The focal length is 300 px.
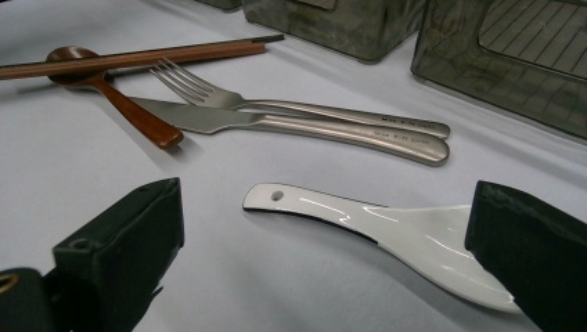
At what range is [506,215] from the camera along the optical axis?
0.230ft

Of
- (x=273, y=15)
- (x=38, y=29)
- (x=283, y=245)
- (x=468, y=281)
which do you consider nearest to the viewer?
(x=468, y=281)

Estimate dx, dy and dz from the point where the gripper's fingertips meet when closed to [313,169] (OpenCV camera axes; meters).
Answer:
(0.002, -0.005, 0.050)

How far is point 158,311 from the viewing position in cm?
12.3

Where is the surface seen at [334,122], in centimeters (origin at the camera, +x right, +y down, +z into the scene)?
(2.4, -2.6, 17.9)

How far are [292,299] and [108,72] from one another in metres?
0.242

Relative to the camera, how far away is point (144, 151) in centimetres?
18.6

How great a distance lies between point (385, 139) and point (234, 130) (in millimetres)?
91

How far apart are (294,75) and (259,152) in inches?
3.01

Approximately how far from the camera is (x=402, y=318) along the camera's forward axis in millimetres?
112

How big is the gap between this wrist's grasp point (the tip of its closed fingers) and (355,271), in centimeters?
4.3

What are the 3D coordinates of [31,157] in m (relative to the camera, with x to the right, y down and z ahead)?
(-0.172, -0.006, 0.196)

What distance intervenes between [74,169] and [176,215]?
14.6 centimetres

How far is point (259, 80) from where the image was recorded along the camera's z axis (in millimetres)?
220

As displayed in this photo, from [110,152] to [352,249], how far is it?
0.159m

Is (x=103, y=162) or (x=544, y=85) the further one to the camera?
(x=103, y=162)

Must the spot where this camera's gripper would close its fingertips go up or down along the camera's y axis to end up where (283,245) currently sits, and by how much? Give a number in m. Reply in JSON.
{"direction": "down", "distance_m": 0.030}

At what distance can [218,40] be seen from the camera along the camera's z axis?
269mm

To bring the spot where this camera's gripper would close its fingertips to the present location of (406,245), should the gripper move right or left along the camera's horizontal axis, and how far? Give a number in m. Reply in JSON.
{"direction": "right", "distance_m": 0.039}

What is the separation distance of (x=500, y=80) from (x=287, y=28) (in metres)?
0.164

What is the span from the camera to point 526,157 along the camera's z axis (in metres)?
0.151

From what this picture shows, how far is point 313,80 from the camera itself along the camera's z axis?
8.37 inches

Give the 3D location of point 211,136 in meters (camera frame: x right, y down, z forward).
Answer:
(-0.051, -0.019, 0.189)

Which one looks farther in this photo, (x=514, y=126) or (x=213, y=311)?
(x=514, y=126)

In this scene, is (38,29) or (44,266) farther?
(38,29)

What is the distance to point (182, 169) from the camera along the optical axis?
0.567 feet

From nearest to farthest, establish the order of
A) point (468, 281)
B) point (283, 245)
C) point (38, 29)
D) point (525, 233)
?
point (525, 233)
point (468, 281)
point (283, 245)
point (38, 29)
